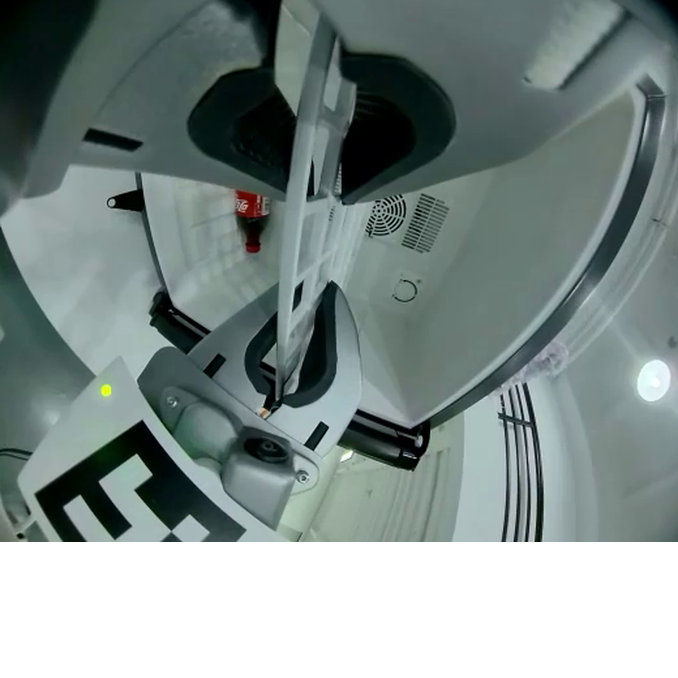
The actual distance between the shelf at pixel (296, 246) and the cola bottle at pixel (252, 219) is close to 0.280 metres.
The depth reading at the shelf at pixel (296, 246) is 0.097 metres.
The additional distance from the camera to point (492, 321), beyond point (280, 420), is 0.072 metres.
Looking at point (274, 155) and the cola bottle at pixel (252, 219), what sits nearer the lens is point (274, 155).
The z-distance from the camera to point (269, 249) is 0.397 metres.
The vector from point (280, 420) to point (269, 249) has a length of 0.360 metres.
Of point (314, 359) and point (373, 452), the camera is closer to point (314, 359).
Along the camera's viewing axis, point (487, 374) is 0.133 metres out.
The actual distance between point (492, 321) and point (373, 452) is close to 0.206 metres.
